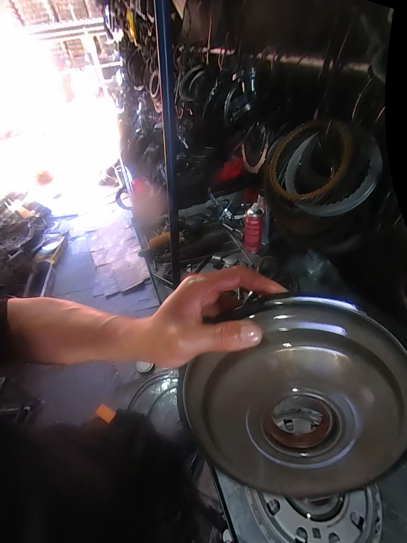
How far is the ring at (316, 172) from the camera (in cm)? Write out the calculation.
Edges: (283, 172), (382, 172)
Physical size ≈ 20.7 cm
Size in the image = 382 - 283 = 99 px
Focal length ≈ 240 px
Distance from the camera = focal length * physical size / size in the image = 240 * 20.7 / 99 = 50.2 cm
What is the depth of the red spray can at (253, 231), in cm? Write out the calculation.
Edges: (254, 202), (251, 253)
Physical size ≈ 18.3 cm
Size in the image = sqrt((254 - 251)^2 + (253 - 202)^2) = 51 px
Distance from the camera = focal length * physical size / size in the image = 240 * 18.3 / 51 = 86.1 cm
